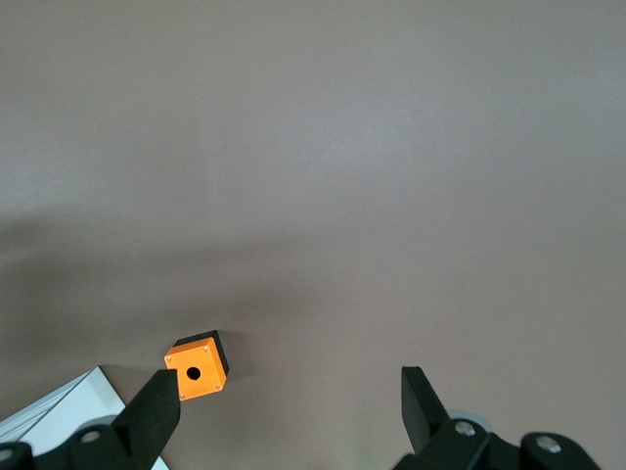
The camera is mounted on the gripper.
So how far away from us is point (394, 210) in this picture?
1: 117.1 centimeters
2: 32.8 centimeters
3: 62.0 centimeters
3
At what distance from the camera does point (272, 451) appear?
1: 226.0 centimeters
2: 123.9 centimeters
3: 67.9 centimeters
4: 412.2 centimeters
3
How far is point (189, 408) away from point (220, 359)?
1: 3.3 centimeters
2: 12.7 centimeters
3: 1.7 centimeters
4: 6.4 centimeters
2
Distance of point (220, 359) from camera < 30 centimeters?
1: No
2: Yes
1
